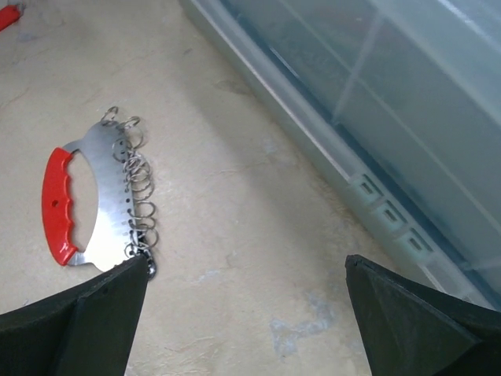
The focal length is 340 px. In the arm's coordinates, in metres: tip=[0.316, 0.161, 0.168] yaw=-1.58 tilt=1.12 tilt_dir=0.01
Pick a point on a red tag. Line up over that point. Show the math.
Red tag: pixel (7, 16)
Where the gripper would land: (256, 275)
Offset right in the image ≈ -0.286 m
Offset up in the image ≈ 0.292 m
Image right, in the arm's axes = (cos(yaw), sin(yaw)) = (cos(-1.58), sin(-1.58)) = (-0.009, -1.000)
Image up, in the arm's axes = (-sin(yaw), cos(yaw)) = (1.000, -0.009)
Move = offset right · image right + offset up · image up = -0.286 · (-0.009, -1.000) + 0.292 · (1.000, -0.009) = (0.295, 0.283) m
Goal = tip + move = (0.316, 0.161) + (0.295, 0.283) = (0.611, 0.444) m
Distance to move = √(0.295² + 0.283²) = 0.409 m
Lined up to begin with (within 0.02 m)? 0.409 ≥ 0.02, so no
